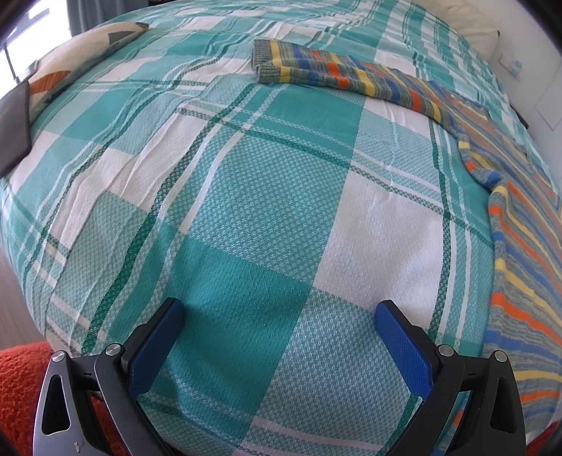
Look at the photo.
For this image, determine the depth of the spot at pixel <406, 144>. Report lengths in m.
Its depth is about 0.161 m.
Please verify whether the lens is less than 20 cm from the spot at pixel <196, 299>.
Yes
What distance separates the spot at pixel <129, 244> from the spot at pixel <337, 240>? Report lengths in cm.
Somewhere around 10.8 cm.
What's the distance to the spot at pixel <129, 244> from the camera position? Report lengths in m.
Somewhere near 0.099 m.
